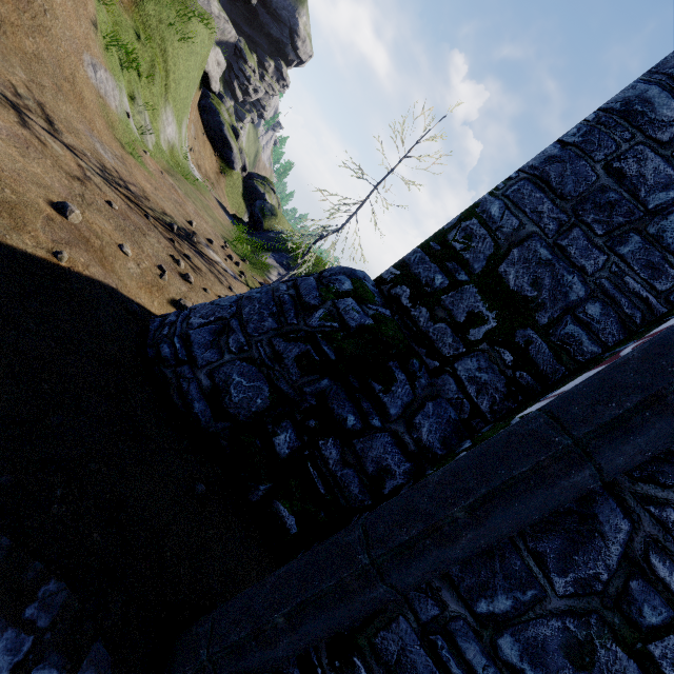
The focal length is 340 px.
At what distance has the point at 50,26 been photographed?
8.48 metres

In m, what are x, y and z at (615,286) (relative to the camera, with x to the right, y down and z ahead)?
(3.45, -0.62, 4.18)

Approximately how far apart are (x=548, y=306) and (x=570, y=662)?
3.63 meters

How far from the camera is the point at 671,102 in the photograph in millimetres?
4281

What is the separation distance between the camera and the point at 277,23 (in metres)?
65.8

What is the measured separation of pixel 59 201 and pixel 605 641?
283 inches

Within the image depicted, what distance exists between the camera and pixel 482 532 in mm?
1901

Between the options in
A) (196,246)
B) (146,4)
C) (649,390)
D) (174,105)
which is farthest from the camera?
(174,105)

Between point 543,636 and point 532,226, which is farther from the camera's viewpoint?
point 532,226

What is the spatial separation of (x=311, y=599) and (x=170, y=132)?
74.1ft

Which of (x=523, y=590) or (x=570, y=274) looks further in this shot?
(x=570, y=274)

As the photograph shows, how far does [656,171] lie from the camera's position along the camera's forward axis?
4219mm

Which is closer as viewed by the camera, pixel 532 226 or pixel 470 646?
pixel 470 646

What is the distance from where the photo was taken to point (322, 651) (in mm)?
2264

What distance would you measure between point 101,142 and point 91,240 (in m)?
6.13

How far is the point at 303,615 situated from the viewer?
2107mm

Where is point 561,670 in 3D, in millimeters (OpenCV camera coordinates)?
(1243, 1843, 1863)

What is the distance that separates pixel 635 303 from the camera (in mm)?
4086

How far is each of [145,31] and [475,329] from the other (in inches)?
803

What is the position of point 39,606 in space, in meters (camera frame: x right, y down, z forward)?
(-1.87, 1.69, 2.12)

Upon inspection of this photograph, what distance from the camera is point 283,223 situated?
2711 cm

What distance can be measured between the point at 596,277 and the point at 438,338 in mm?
2061

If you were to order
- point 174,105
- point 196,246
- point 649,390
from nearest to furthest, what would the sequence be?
1. point 649,390
2. point 196,246
3. point 174,105
